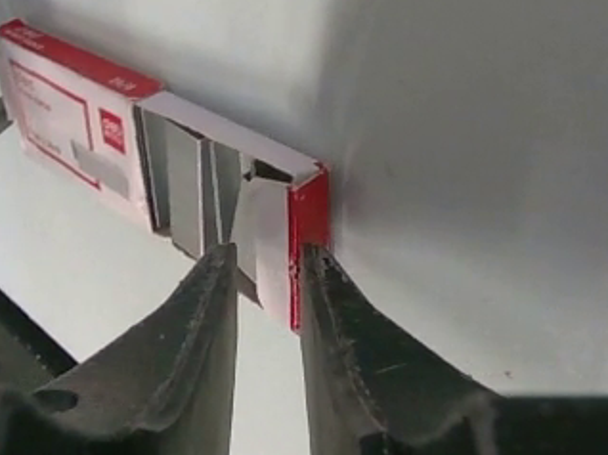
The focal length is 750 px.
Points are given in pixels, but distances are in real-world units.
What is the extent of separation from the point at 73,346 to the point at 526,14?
0.25 m

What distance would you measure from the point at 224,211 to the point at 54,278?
0.497ft

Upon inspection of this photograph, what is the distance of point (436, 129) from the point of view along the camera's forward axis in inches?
4.79

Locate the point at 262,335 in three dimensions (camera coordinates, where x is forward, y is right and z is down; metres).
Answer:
(0.195, -0.011, 0.027)

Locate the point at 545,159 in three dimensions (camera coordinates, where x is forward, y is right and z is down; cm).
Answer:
(11.0, 3.5, -1.0)

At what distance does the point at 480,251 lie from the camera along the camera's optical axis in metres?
0.13

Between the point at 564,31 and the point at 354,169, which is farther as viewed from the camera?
the point at 354,169

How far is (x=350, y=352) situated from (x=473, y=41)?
5.0 centimetres

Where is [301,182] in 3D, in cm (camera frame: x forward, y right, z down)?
(13.9, -0.1, -0.8)

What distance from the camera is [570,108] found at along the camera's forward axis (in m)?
0.10

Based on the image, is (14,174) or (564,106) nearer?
(564,106)

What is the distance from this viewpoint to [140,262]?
8.76 inches

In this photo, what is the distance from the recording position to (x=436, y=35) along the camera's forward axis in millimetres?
113

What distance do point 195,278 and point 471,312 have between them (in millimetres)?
50

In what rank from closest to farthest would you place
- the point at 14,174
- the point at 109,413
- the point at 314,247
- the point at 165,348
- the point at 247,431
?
1. the point at 109,413
2. the point at 165,348
3. the point at 314,247
4. the point at 247,431
5. the point at 14,174

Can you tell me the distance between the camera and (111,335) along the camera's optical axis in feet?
0.88

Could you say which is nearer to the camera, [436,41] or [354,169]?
[436,41]

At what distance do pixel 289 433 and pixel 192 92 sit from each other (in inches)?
3.92

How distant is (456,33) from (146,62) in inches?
3.40

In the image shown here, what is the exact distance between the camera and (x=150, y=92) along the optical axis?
16.6 cm

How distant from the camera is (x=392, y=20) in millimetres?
118

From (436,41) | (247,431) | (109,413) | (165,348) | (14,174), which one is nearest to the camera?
(109,413)

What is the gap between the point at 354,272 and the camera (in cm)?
15.3
